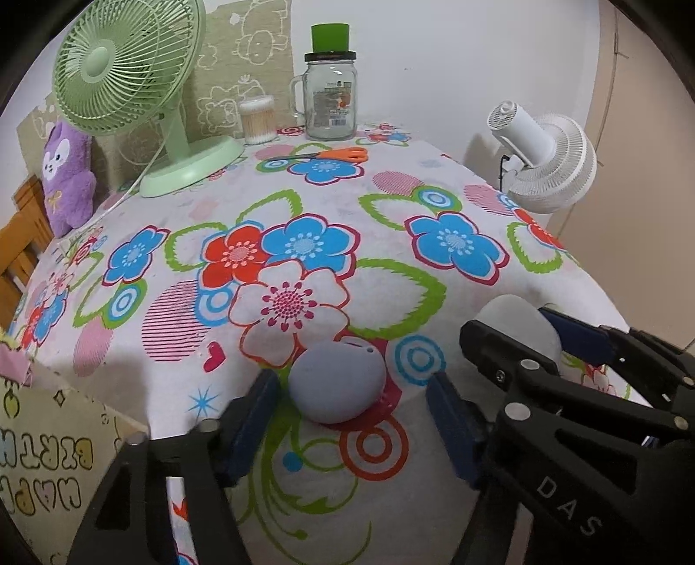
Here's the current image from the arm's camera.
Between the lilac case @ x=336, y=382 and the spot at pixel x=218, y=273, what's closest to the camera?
the lilac case @ x=336, y=382
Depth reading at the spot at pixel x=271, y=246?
185 millimetres
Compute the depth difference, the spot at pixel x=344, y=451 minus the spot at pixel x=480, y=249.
-81 millimetres
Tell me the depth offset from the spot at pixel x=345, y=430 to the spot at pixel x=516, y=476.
-65 millimetres
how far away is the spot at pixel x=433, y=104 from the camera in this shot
456 millimetres
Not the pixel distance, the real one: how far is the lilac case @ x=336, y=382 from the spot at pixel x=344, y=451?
32 millimetres
